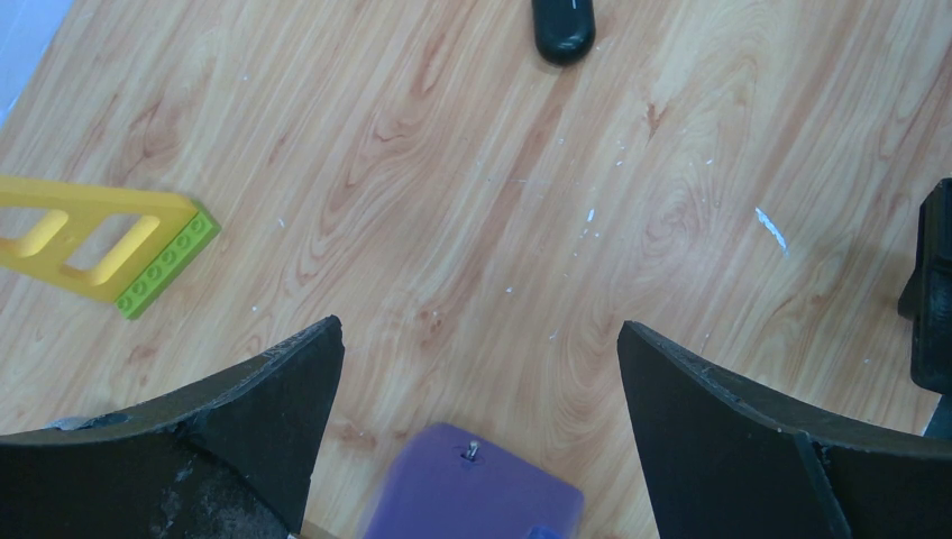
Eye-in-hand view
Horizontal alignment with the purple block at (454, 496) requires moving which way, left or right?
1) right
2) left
2
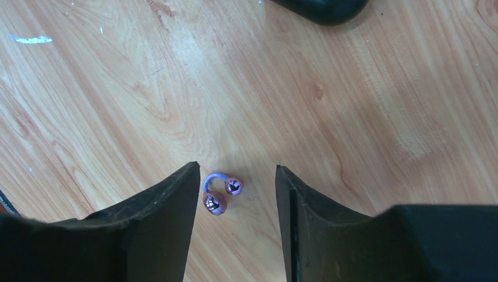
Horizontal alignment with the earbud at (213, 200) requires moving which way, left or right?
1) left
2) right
1
